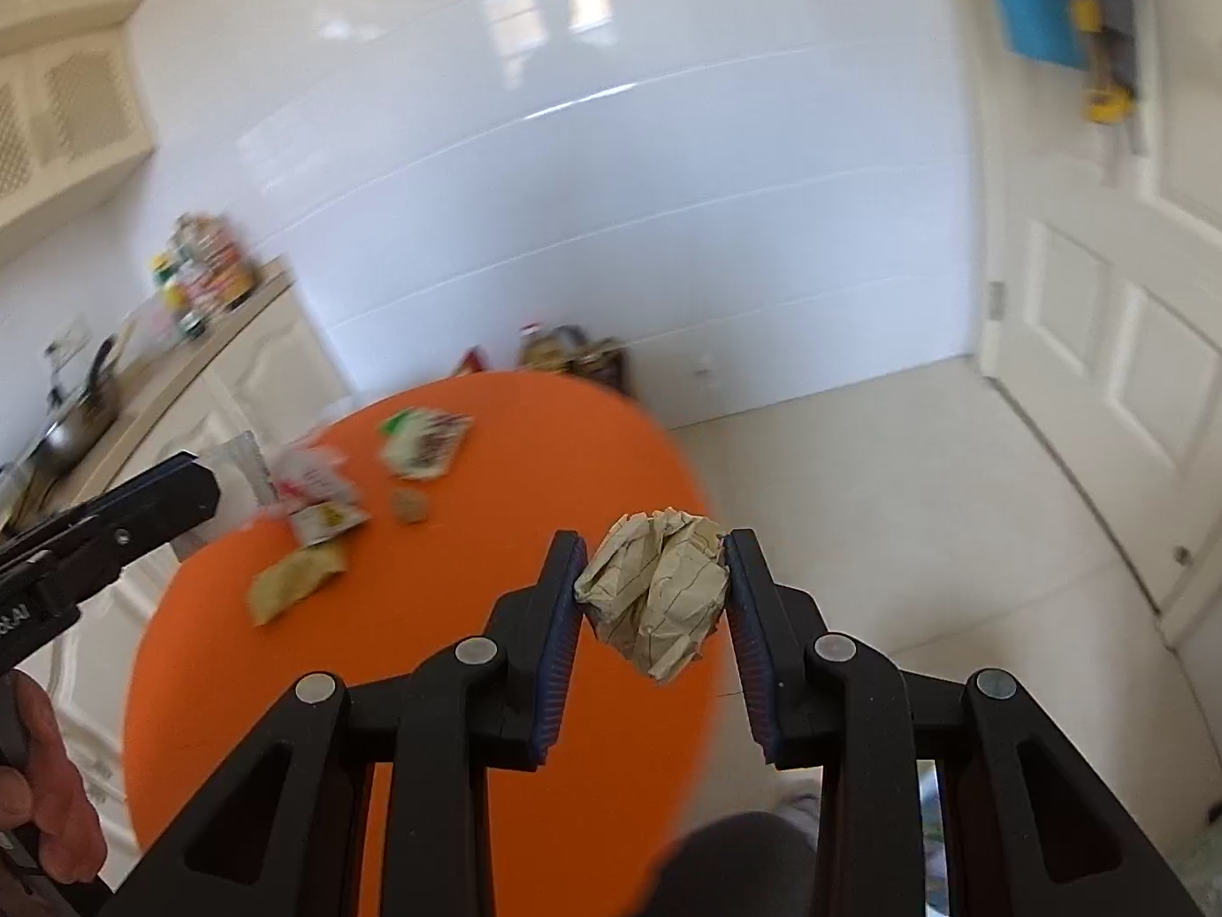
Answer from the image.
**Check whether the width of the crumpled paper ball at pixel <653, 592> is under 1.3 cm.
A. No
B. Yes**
A

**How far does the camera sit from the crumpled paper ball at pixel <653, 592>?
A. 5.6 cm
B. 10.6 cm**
B

